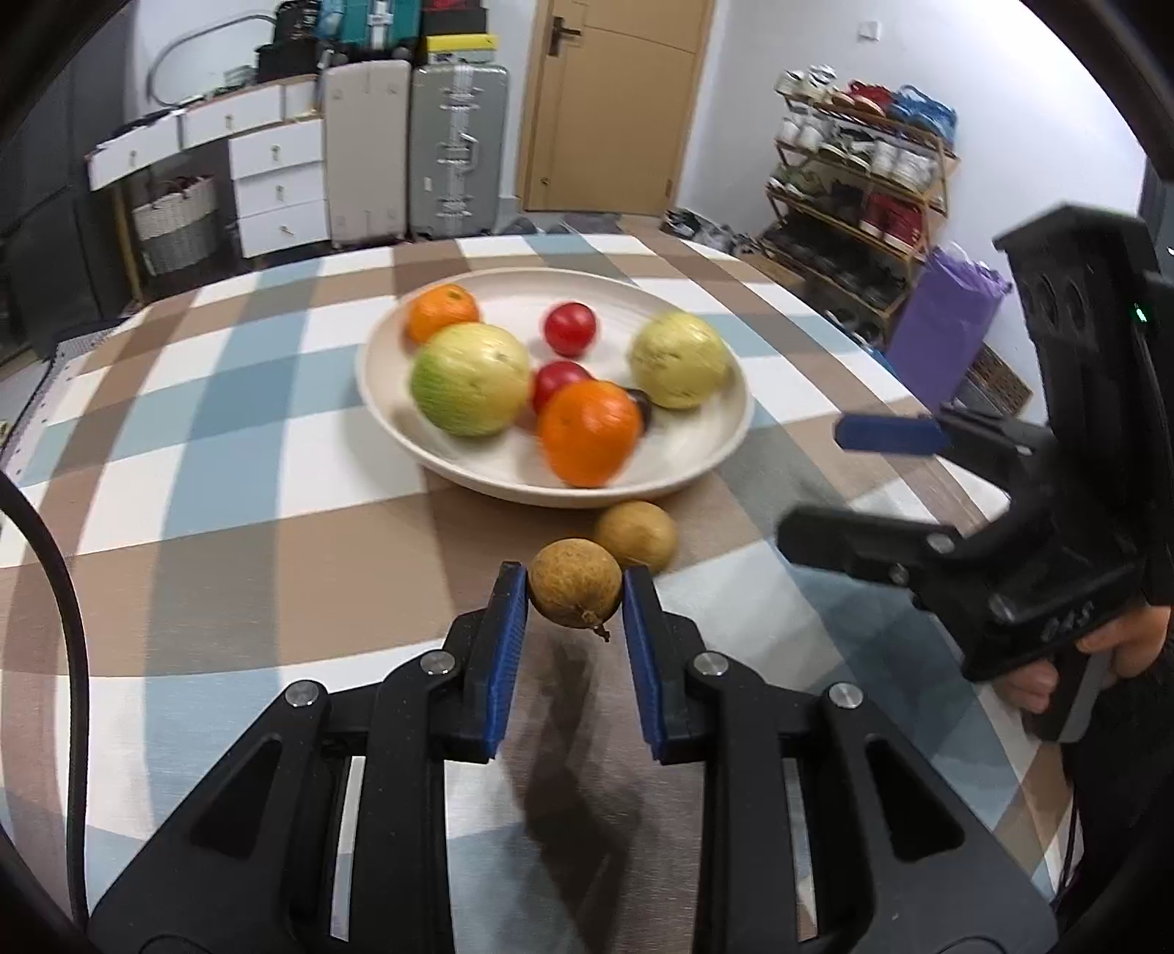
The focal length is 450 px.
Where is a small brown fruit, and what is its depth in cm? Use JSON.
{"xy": [577, 581], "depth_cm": 11.1}
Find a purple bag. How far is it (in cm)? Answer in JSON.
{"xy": [939, 346], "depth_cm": 102.3}
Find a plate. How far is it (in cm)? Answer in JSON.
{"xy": [682, 445], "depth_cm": 21.2}
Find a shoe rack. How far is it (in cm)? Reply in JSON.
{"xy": [919, 200], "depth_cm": 92.8}
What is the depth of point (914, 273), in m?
1.119
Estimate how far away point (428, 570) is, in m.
0.152
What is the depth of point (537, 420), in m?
0.210
